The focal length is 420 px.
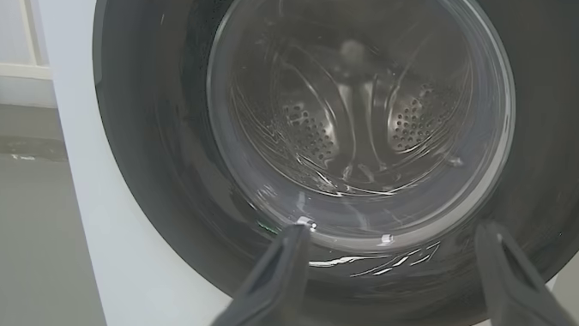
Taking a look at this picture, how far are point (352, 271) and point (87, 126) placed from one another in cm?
31.3

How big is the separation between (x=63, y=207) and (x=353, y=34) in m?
0.929

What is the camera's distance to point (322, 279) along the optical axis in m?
0.480

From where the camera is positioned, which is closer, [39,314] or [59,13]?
[59,13]

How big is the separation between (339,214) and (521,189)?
211 millimetres

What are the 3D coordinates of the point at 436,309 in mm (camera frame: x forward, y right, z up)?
(431, 156, -160)

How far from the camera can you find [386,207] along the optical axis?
48.2 centimetres

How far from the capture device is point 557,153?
1.102 feet

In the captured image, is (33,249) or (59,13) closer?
(59,13)

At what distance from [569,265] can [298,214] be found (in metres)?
0.802

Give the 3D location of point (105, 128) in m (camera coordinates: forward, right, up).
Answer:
(0.437, -0.167, 0.032)

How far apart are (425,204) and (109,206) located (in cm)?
34.9

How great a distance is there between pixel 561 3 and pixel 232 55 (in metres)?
0.300

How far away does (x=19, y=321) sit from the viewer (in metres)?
0.798

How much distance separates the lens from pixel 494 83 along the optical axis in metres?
0.373

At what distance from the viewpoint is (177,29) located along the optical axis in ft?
1.310

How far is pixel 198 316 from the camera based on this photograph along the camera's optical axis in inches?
22.33

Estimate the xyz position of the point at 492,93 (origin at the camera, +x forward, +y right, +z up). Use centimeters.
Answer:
(38.0, 19.7, 6.9)

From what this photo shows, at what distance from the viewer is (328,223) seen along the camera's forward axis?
49.9cm

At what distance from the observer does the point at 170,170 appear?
45.1 centimetres

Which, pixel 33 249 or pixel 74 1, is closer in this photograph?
pixel 74 1
